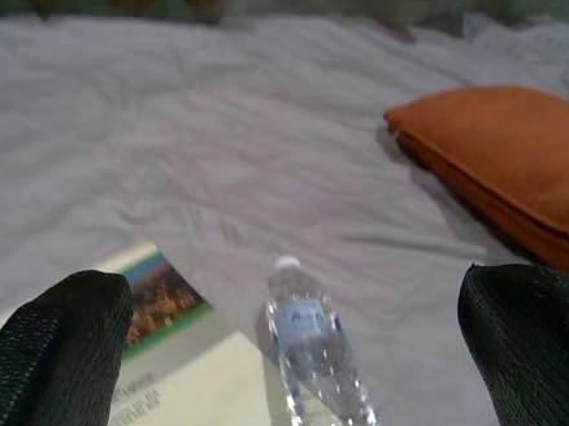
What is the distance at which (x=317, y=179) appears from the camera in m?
0.663

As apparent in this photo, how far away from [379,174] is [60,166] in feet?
1.302

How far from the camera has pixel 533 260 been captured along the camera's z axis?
0.553 metres

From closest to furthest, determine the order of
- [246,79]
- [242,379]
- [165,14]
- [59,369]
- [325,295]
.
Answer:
[59,369]
[242,379]
[325,295]
[246,79]
[165,14]

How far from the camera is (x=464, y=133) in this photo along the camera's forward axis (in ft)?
2.061

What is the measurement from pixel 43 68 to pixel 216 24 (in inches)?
13.64

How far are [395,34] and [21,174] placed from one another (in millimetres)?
788

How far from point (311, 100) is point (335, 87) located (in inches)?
2.71

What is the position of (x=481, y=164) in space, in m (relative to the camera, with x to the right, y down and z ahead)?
(0.214, -0.052, 0.584)

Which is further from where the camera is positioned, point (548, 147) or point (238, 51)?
point (238, 51)

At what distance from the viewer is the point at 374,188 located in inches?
25.92

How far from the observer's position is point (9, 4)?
3.120 feet

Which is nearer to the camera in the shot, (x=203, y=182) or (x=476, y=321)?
(x=476, y=321)

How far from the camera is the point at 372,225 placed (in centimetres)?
59.6

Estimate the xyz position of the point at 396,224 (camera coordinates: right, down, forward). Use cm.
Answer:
(12.6, 1.3, 60.0)

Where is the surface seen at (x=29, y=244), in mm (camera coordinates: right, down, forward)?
(-253, 32, 508)

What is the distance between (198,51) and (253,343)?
0.650 meters

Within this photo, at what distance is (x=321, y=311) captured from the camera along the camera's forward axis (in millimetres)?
450

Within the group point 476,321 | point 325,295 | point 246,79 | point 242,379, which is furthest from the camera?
point 246,79

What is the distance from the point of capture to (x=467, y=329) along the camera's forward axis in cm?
10.0

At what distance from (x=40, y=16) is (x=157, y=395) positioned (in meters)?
0.829

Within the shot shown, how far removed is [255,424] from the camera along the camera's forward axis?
376 millimetres

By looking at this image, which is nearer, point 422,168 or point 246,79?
point 422,168
